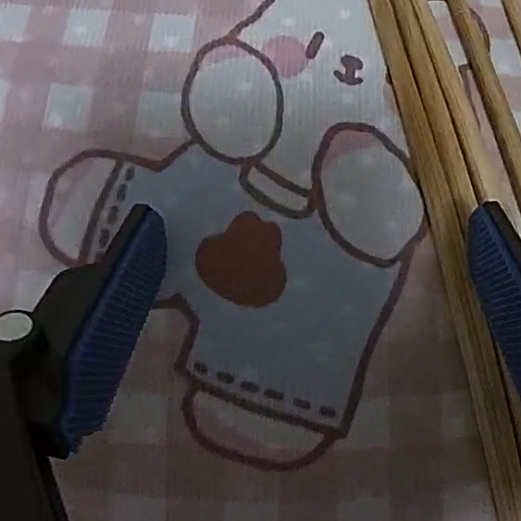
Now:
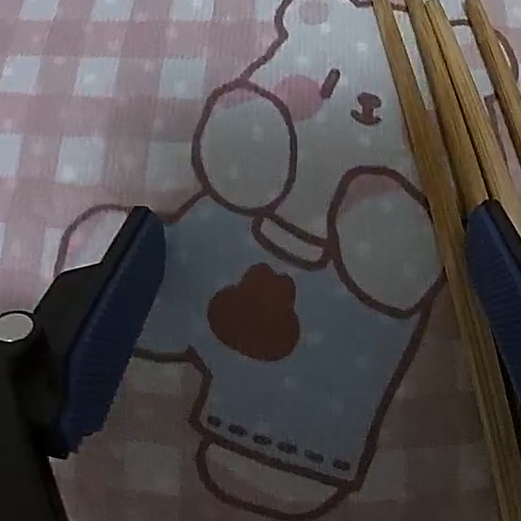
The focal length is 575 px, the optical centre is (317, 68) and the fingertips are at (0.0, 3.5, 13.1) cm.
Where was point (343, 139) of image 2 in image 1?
[327, 96]
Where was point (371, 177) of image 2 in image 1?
[353, 133]
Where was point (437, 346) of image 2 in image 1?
[418, 296]
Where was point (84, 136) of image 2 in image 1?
[73, 84]
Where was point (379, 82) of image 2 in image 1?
[361, 47]
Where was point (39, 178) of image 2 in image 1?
[25, 123]
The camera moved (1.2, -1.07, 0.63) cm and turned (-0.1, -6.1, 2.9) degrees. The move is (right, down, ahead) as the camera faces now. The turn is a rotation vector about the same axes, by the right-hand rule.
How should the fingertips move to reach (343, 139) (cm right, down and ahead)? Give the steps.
Match in image 1: (327, 96)
Lens distortion: small
Without the rotation = (327, 96) rotated by (0.1, 6.1, -2.9) degrees = (390, 93)
Parallax in x = 390 - 343 = 47 px
Pixels from centre = 390 - 317 = 73 px
Depth = (focal length * move right - pixels from centre * move ahead) / parallax = (575 * 1.2 - 73 * 0.63) / 47 = (690 - 45.99) / 47 = 644.01 / 47 = 13.7 cm
Right of the camera = (x - centre x) * depth / focal length = (343 - 317) * 13.7 / 575 = 0.6 cm
Down from the camera = (y - centre y) * depth / focal length = (139 - 68) * 13.7 / 575 = 1.7 cm
Offset = (right, down, depth) - fingertips = (0.6, 1.7, 13.7) - (0.0, 3.5, 13.1) = (0.6, -1.8, 0.6) cm
Between the fingers? maybe
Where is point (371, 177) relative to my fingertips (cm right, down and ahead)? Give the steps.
Match in image 1: (353, 133)
Lens distortion: small
Without the rotation = (353, 133) rotated by (0.1, 6.1, -2.9) degrees = (418, 129)
Parallax in y = 129 - 177 = -48 px
Pixels from centre = 129 - 68 = 61 px
Depth = (focal length * move down - pixels from centre * move ahead) / parallax = (575 * (-1.07) - 61 * 0.63) / (-48) = (-615.25 - 38.43) / (-48) = -653.68 / (-48) = 13.6 cm
Right of the camera = (x - centre x) * depth / focal length = (371 - 317) * 13.6 / 575 = 1.3 cm
Down from the camera = (y - centre y) * depth / focal length = (177 - 68) * 13.6 / 575 = 2.6 cm
Offset = (right, down, depth) - fingertips = (1.3, 2.6, 13.6) - (0.0, 3.5, 13.1) = (1.3, -0.9, 0.5) cm
Between the fingers? maybe
